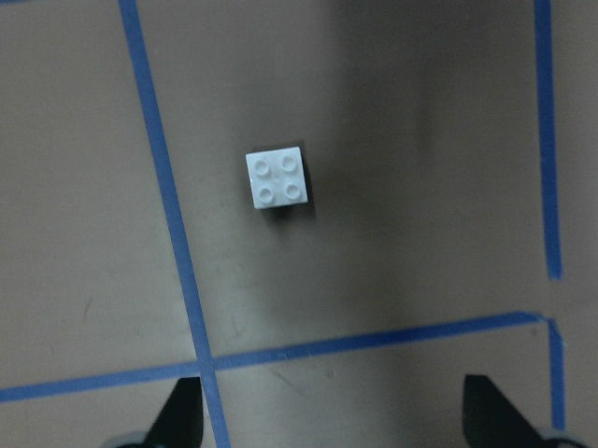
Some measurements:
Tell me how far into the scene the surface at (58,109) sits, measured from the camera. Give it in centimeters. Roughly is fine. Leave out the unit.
26
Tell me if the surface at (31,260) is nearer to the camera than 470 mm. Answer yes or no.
Yes
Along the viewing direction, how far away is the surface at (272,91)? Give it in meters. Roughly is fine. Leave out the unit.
0.26
